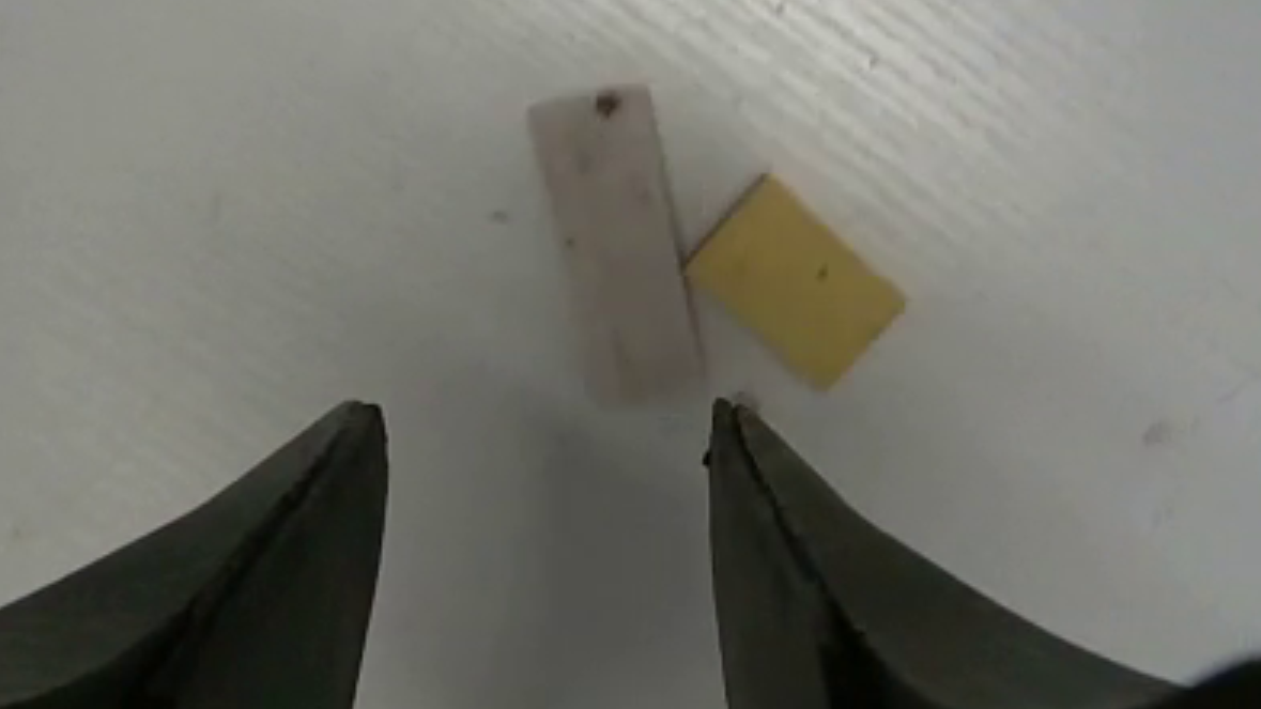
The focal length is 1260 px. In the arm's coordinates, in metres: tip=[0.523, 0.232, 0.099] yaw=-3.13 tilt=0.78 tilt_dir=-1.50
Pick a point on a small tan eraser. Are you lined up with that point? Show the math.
Small tan eraser: pixel (591, 139)
Where the gripper would land if lowered straight down: (588, 342)
Gap right in the picture ≈ 0.000 m
Gap up in the picture ≈ 0.036 m
Picture right, in the arm's axes = (cos(yaw), sin(yaw)) = (cos(-3.13), sin(-3.13)) = (-1.000, -0.012)
Picture up, in the arm's axes = (-sin(yaw), cos(yaw)) = (0.012, -1.000)
Move = gap right × picture right + gap up × picture up = 0.000 × (-1.000, -0.012) + 0.036 × (0.012, -1.000) = (0.000, -0.036) m
Goal = tip + move = (0.523, 0.232) + (0.000, -0.036) = (0.523, 0.196) m
Length of the move = √(0.000² + (-0.036)²) = 0.036 m
Lined up (within 0.02 m)? 0.036 ≥ 0.02, so no
